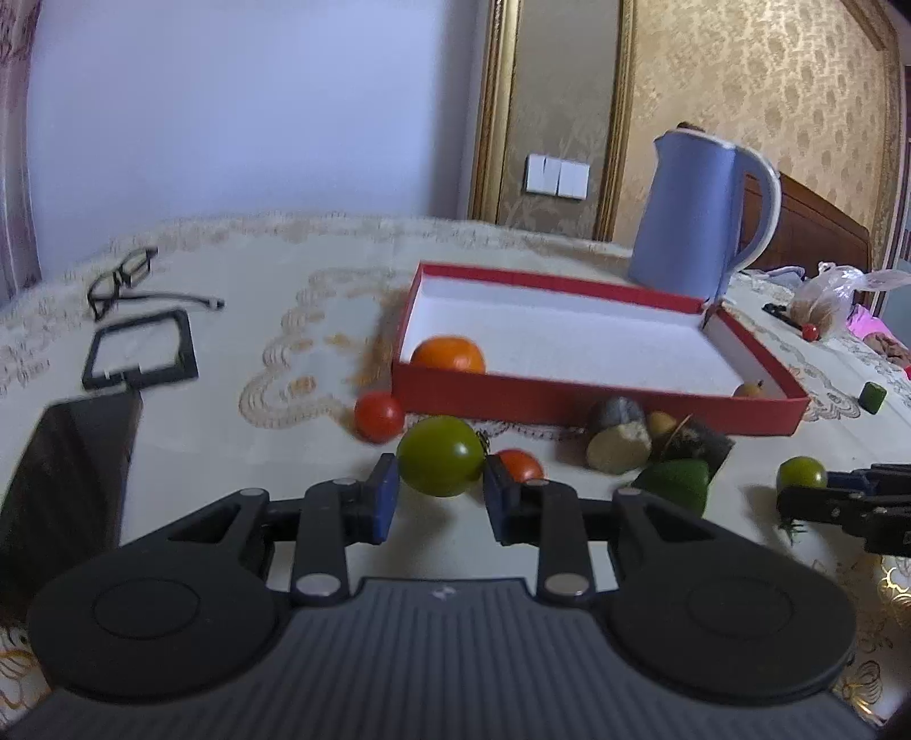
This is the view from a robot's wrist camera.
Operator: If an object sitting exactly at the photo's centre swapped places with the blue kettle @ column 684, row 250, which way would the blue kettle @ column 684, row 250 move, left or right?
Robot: left
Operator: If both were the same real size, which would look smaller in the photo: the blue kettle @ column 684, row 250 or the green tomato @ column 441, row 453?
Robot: the blue kettle
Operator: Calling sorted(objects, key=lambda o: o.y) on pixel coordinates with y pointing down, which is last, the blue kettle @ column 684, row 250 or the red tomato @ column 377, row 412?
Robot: the red tomato
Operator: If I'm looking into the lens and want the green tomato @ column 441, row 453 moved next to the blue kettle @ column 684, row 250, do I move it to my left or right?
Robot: left
